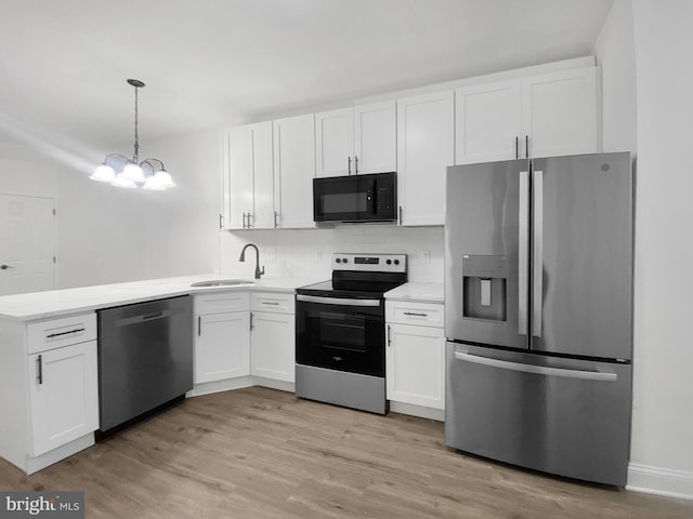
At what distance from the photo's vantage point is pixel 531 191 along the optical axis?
1.90 m

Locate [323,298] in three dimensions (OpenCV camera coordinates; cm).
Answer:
(-18, 31, 275)

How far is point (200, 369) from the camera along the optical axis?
114 inches

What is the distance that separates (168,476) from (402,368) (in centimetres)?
154

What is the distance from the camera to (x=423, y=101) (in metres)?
2.70

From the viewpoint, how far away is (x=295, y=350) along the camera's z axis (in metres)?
2.91

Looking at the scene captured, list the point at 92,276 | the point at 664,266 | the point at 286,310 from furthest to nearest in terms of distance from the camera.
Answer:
the point at 92,276 → the point at 286,310 → the point at 664,266

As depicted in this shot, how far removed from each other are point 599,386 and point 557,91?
185cm

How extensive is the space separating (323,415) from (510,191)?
78.0 inches

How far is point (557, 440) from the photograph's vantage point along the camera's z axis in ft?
6.12

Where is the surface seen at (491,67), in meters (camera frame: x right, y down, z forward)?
(1.11, -1.48, 2.73)

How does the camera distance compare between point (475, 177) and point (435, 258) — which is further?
point (435, 258)

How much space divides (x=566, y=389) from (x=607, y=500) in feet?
1.72

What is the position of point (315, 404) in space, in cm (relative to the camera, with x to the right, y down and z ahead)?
(-24, 115, 280)

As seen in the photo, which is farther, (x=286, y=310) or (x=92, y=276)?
(x=92, y=276)

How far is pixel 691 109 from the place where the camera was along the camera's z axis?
67.2 inches

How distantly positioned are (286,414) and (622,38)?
3.14 m

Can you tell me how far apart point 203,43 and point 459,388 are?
274cm

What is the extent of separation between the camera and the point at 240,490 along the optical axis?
181 cm

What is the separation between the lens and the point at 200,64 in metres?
2.64

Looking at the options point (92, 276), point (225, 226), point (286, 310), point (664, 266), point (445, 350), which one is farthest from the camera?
point (92, 276)

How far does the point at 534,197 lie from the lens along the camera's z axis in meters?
1.89

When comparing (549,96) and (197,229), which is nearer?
(549,96)
